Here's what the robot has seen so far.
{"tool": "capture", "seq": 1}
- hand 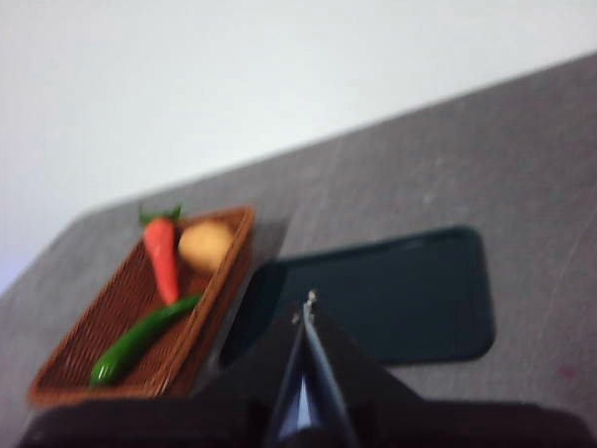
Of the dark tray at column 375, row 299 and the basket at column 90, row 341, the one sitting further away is the basket.
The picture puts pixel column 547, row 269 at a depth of 386 mm.
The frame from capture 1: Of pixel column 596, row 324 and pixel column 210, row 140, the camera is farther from pixel column 210, row 140.
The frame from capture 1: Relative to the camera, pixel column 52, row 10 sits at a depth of 783 mm.
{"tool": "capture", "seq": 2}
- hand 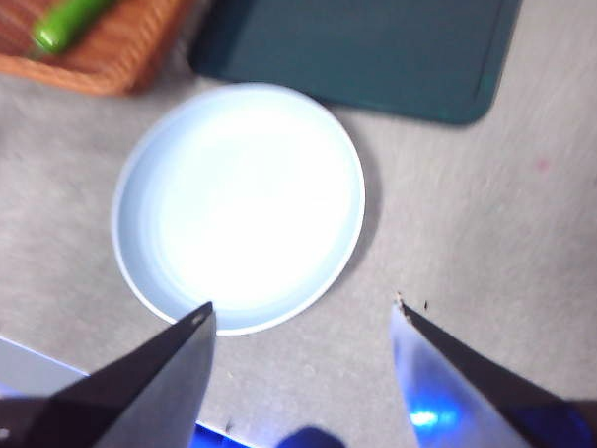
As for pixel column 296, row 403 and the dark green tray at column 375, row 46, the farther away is the dark green tray at column 375, row 46.
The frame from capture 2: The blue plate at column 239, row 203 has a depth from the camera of 364 mm.
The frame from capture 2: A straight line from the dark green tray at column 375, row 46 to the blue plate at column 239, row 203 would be 174 mm long.
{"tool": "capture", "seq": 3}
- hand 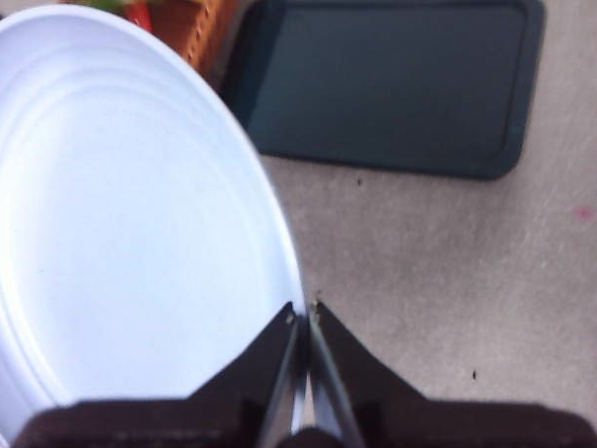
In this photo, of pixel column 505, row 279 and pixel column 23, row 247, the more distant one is pixel column 505, row 279.
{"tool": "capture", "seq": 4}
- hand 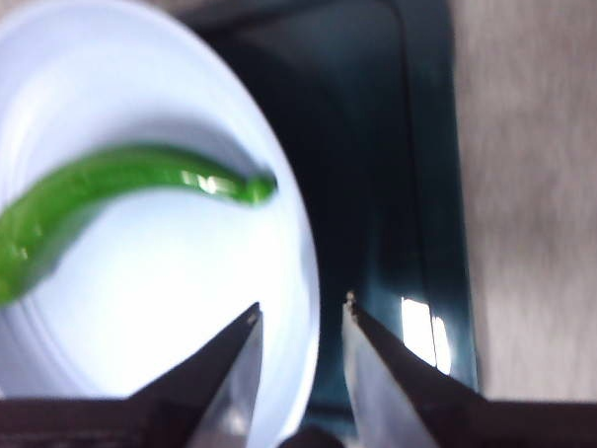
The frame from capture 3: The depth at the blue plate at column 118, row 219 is 179 mm.
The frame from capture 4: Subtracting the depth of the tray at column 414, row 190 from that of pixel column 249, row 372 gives -34 mm.
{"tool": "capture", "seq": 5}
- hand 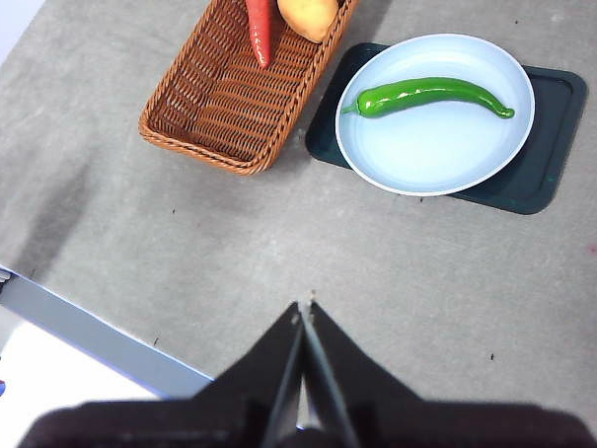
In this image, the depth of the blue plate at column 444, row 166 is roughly 466 mm.
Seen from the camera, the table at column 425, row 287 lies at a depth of 433 mm.
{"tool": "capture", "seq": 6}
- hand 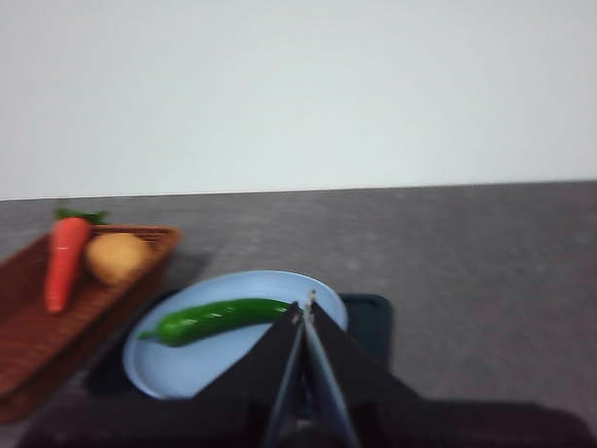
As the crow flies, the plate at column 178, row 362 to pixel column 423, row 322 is 238 mm.
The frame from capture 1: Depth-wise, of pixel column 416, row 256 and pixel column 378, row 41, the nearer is pixel column 416, row 256.
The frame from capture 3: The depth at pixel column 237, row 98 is 422 mm.
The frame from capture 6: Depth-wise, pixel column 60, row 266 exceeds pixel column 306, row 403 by 409 mm.
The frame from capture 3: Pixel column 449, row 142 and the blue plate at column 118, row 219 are 260 mm apart.
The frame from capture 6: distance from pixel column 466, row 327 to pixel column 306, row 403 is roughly 351 mm
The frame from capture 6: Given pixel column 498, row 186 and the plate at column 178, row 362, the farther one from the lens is pixel column 498, row 186.
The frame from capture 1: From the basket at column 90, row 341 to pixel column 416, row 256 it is 392 mm.
